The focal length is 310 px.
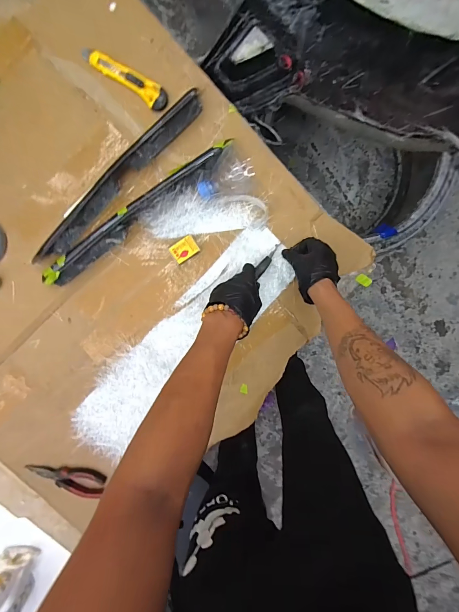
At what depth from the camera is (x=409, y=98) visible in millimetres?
612

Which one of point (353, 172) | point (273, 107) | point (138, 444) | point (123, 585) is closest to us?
point (123, 585)

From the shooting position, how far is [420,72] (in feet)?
2.034

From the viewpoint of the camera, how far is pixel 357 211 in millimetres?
1130

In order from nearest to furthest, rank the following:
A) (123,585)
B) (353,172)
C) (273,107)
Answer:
(123,585), (273,107), (353,172)

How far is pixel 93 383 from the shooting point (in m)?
0.609

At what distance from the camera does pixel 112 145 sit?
1.844 feet

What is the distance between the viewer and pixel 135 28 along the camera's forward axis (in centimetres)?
53.2

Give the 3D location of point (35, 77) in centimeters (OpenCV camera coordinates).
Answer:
(-33.6, -39.6, 53.2)

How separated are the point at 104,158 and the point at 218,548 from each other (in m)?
0.735

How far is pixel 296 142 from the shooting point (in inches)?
42.76

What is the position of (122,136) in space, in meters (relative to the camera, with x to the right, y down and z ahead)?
(-0.195, -0.309, 0.559)

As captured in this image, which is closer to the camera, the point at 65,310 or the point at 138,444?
the point at 138,444

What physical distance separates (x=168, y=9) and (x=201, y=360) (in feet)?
4.149

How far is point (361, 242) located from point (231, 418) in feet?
1.386

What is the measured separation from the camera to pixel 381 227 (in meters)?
0.966

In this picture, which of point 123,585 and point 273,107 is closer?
point 123,585

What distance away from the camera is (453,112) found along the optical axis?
541 mm

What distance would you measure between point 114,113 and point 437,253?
1174mm

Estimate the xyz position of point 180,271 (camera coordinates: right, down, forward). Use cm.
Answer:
(-9.9, -6.9, 61.5)

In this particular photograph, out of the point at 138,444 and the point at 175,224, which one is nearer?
the point at 138,444

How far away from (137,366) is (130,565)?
41.3cm

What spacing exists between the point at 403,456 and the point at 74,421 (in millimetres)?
567
